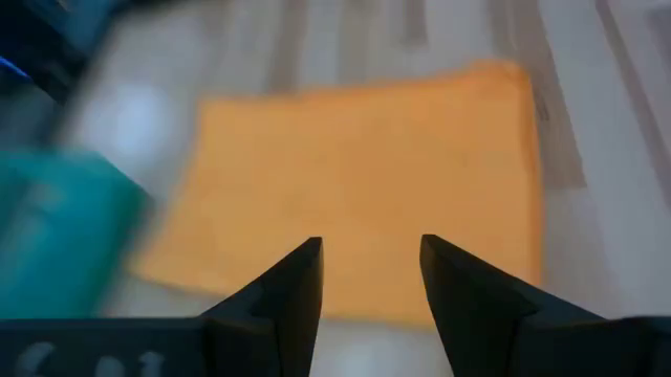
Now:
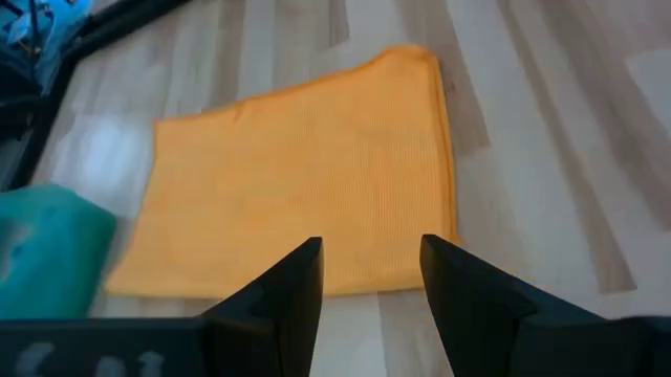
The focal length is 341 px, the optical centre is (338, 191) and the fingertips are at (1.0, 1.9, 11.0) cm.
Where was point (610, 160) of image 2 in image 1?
out of view
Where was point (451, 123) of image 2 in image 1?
[541, 153]
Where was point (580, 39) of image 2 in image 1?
out of view
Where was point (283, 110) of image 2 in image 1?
[350, 111]
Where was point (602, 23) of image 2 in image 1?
out of view
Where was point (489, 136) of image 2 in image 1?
[584, 173]
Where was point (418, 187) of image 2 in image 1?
[501, 217]
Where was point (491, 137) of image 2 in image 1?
[587, 175]
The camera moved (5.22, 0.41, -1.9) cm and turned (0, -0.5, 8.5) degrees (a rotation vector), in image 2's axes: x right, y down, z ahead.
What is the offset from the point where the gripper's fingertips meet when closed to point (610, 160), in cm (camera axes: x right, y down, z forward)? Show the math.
Same point in image 1: out of view, so can't triangulate
Depth ~ 19.1 cm
Right of the camera ~ 15.5 cm
Down from the camera ~ -1.8 cm
From the fingertips = (right, down, depth) - fingertips = (15.5, -1.8, 19.1) - (1.0, 1.9, 11.0) = (14.5, -3.7, 8.1) cm
Between the fingers? no
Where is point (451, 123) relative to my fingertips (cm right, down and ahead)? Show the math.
Same point in image 1: (541, 153)
Lens distortion: small
With the camera's turn undone = (541, 153) rotated by (0, 0.5, -8.5) degrees = (537, 123)
Parallax in x = 537 - 451 = 86 px
Pixels from centre = 537 - 338 = 199 px
Depth = (focal length * move right - pixels from centre * move ahead) / parallax = (341 * 5.22 - 199 * (-1.9)) / 86 = (1780.02 - (-378.1)) / 86 = 2158.12 / 86 = 25.1 cm
Right of the camera = (x - centre x) * depth / focal length = (451 - 338) * 25.1 / 341 = 8.3 cm
Down from the camera = (y - centre y) * depth / focal length = (123 - 191) * 25.1 / 341 = -5.0 cm
From the fingertips = (right, down, depth) - fingertips = (8.3, -5.0, 25.1) - (1.0, 1.9, 11.0) = (7.3, -6.9, 14.1) cm
Between the fingers? no
